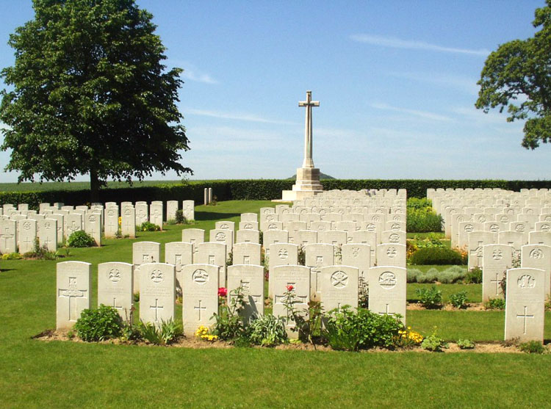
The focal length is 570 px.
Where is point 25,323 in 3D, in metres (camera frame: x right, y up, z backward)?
(-4.21, -2.00, -9.60)

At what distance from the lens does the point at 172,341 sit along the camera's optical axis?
8.54m

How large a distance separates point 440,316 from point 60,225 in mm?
14383

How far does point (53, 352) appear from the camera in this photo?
797 cm

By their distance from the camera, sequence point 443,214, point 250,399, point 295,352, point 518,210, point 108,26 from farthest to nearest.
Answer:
point 108,26 > point 443,214 > point 518,210 > point 295,352 > point 250,399

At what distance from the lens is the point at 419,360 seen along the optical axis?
7547 mm

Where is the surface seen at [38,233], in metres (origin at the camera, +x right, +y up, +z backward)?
(-7.44, -0.92, -17.91)

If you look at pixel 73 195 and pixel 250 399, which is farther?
pixel 73 195

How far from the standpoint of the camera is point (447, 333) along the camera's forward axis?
8.89 metres

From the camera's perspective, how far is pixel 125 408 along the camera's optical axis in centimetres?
616

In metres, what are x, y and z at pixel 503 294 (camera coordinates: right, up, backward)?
(4.33, -1.71, -10.82)

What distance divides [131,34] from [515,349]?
27145 mm

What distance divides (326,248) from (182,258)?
2.91m

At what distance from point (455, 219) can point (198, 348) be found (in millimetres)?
12377

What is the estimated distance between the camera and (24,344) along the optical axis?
836 centimetres

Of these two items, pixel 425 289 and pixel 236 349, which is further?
pixel 425 289

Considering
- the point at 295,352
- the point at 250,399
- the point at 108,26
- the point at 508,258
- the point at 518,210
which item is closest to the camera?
the point at 250,399

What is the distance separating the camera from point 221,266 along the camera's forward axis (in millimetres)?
10789

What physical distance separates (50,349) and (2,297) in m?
4.25

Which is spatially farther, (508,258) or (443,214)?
(443,214)

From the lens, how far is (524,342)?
8.19 metres

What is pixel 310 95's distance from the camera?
1655 inches

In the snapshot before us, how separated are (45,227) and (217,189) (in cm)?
3005
